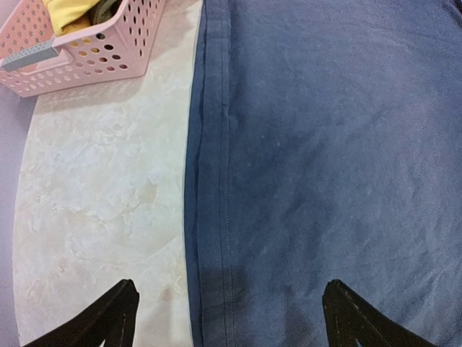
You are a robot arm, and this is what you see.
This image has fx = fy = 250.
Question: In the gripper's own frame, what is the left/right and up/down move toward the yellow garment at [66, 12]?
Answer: 134mm to the left, 144mm up

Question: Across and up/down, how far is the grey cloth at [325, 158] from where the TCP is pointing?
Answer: 78mm to the right, 15mm up

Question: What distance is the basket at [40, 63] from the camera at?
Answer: 176mm

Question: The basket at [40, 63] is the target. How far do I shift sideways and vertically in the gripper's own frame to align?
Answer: 186mm to the left, 108mm up

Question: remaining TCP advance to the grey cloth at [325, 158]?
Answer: 115mm

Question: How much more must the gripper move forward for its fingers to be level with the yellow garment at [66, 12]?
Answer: 121mm

